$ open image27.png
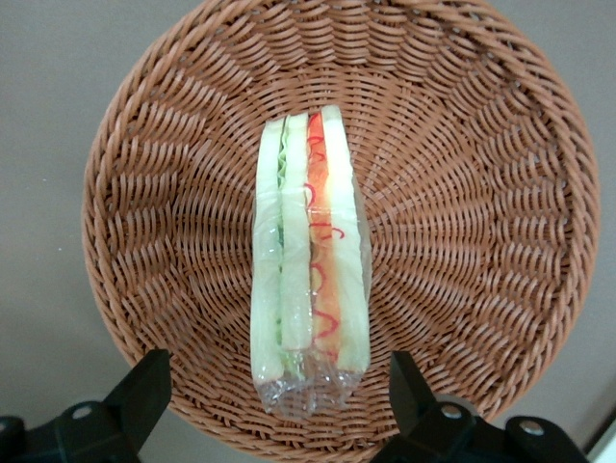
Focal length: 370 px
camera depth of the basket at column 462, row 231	10 inches.
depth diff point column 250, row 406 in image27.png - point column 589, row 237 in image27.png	2 inches.
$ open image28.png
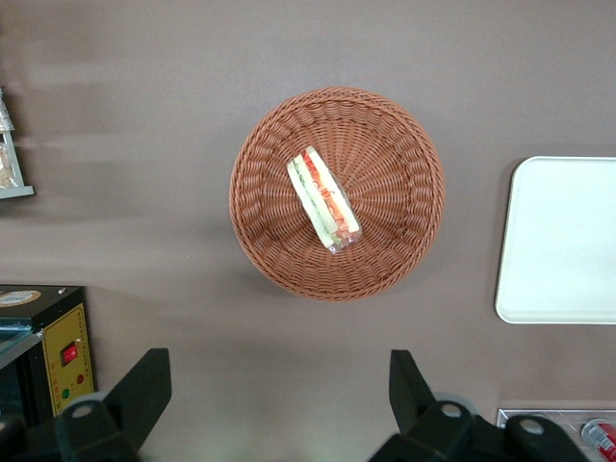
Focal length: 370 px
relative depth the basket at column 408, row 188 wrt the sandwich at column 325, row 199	3 inches.
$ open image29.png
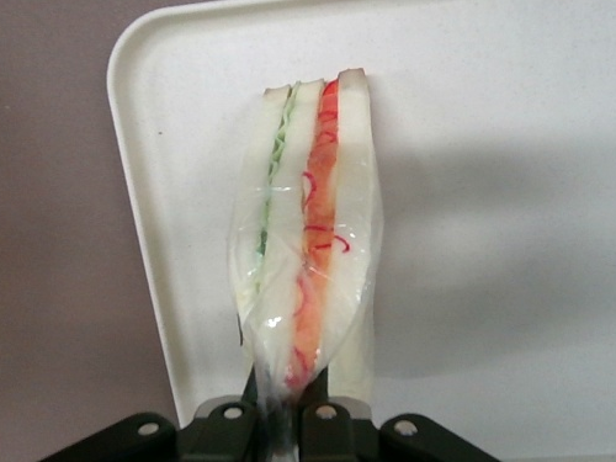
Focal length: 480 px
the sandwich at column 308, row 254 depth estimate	6 inches.
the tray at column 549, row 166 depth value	9 inches.
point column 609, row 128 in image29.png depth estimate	8 inches.
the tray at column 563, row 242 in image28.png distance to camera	23 inches.
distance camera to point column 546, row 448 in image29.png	10 inches.
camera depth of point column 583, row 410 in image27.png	12 inches.
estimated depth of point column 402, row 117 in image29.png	9 inches.
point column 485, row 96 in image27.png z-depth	8 inches.
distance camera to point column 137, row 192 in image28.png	22 inches.
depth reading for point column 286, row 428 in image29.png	5 inches.
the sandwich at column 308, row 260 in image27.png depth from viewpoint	6 inches.
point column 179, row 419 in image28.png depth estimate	26 inches.
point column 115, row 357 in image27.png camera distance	11 inches.
